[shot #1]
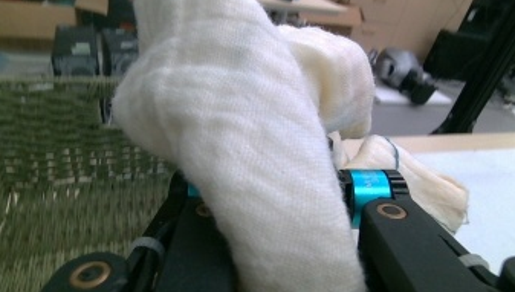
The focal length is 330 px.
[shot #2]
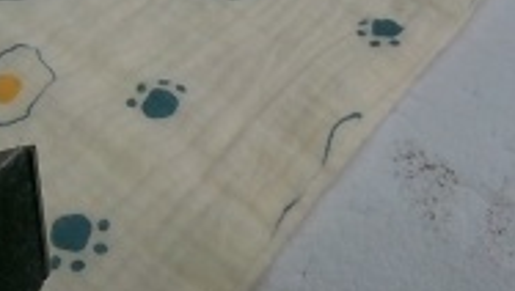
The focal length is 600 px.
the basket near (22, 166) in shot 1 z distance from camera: 11.4 inches
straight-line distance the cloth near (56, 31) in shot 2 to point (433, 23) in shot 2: 4.8 inches
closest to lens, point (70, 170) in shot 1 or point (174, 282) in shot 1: point (174, 282) in shot 1
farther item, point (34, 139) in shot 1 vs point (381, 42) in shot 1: point (381, 42) in shot 1
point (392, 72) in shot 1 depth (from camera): 97.5 inches
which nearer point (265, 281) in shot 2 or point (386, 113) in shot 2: point (265, 281) in shot 2
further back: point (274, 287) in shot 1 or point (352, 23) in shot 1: point (352, 23) in shot 1
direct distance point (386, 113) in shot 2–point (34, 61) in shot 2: 4.2 inches
